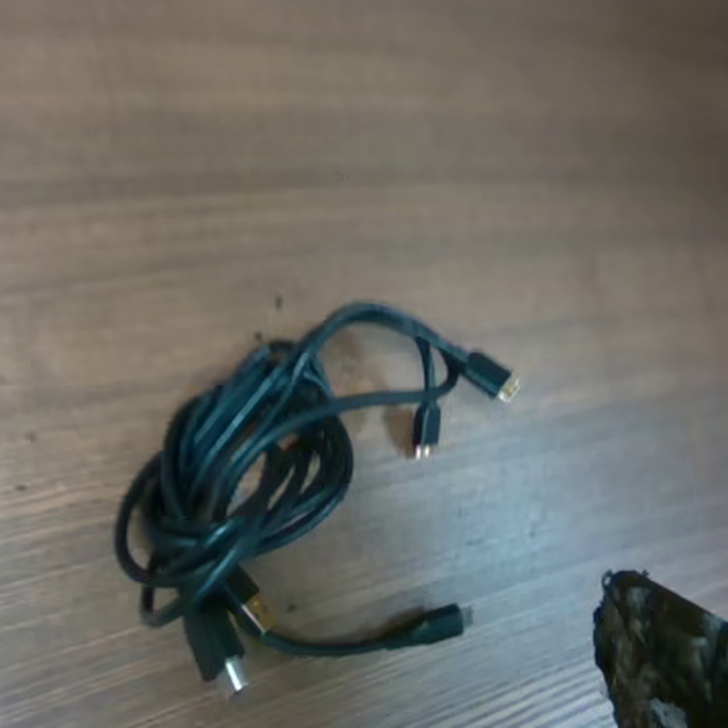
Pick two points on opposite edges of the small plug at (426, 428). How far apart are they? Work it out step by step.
True span: about 2.9 cm
Opposite edges: (426, 402), (426, 457)
Apparent span = 457 - 402 = 55 px
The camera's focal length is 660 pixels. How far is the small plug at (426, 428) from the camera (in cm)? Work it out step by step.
Distance = focal length * true span / apparent span = 660 * 2.9 / 55 = 34.8 cm
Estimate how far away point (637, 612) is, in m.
0.086
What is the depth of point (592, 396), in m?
0.399
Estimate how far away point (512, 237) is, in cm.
41.4
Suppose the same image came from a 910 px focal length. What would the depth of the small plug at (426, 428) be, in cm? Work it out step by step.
Distance = focal length * true span / apparent span = 910 * 2.9 / 55 = 48.0 cm
